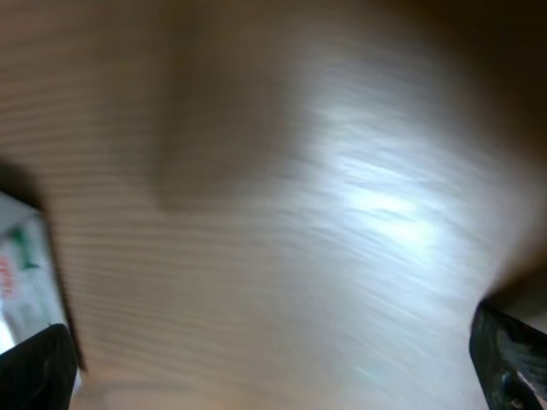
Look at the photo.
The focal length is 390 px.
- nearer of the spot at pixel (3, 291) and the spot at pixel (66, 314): The spot at pixel (3, 291).
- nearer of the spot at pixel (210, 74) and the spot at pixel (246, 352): The spot at pixel (210, 74).
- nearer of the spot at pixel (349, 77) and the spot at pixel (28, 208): The spot at pixel (349, 77).
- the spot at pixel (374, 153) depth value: 3 inches.
